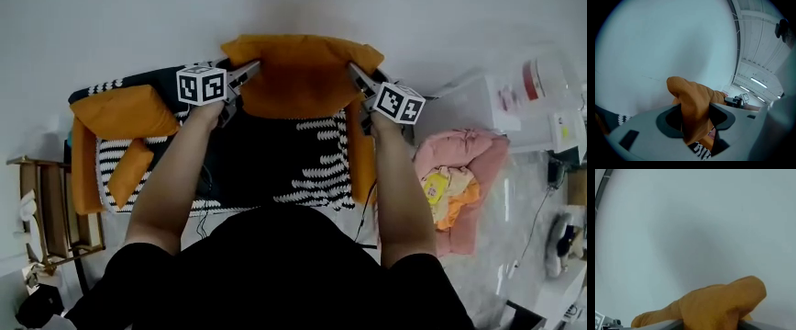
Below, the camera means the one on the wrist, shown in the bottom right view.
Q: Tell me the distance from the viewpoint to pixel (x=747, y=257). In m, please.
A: 0.280 meters.
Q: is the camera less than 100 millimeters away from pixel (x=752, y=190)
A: Nope.
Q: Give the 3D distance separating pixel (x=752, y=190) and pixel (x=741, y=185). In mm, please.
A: 44 millimeters.
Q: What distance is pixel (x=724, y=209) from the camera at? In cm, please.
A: 31.7 centimeters.
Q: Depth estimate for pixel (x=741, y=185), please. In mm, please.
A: 287 millimeters.
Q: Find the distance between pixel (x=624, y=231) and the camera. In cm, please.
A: 67.6 centimeters.
